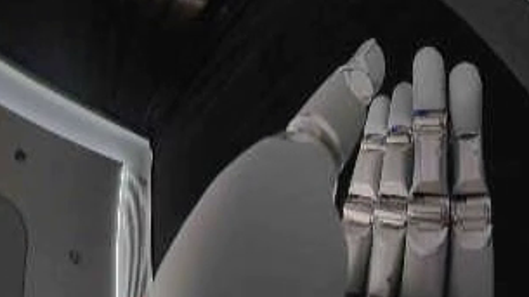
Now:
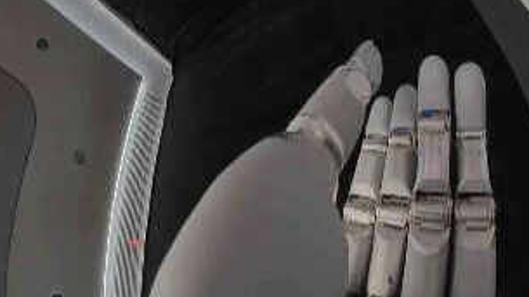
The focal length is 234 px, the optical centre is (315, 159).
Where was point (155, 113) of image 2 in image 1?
[141, 194]
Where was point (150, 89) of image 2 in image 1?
[132, 171]
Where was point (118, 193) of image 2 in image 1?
[119, 283]
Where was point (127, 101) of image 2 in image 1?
[112, 190]
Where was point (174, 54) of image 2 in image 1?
[149, 131]
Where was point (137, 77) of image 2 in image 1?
[117, 163]
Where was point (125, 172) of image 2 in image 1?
[122, 261]
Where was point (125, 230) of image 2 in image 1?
out of view
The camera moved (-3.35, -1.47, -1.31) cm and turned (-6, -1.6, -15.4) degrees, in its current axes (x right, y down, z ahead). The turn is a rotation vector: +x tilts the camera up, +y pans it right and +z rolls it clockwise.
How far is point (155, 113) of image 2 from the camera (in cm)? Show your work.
Match in image 1: (141, 194)
Lens distortion: too large to triangulate
Depth ≈ 130.4 cm
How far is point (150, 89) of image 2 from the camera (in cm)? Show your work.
Match in image 1: (132, 171)
Lens distortion: too large to triangulate
Depth ≈ 129.1 cm
